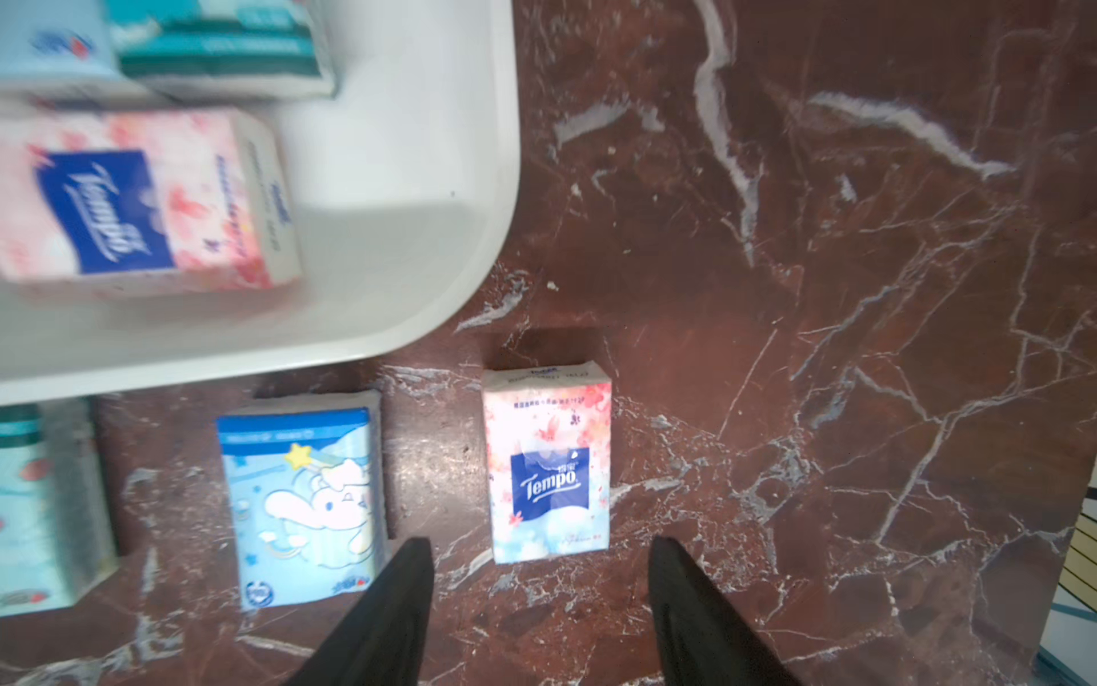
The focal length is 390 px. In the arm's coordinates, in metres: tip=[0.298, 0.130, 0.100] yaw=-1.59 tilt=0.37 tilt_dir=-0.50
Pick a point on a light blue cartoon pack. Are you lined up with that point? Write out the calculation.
Light blue cartoon pack: at (303, 444)
Going straight down, the gripper lands at: (514, 450)
Error right in the image ~ -0.078 m
Error up in the image ~ 0.007 m
Image right, in the arm's axes = (cos(yaw), sin(yaw)) = (cos(-1.59), sin(-1.59)) = (-0.019, -1.000)
Image up, in the arm's axes = (-sin(yaw), cos(yaw)) = (1.000, -0.019)
Move = error right * image right + error up * image up = -0.078 * (-0.019, -1.000) + 0.007 * (1.000, -0.019) = (0.008, 0.078) m
Goal = tip + move = (0.298, 0.130) + (0.008, 0.078) = (0.306, 0.208) m
Distance to move = sqrt(0.008**2 + 0.078**2) = 0.078 m
Lined up (within 0.02 m)? 0.078 >= 0.02, so no
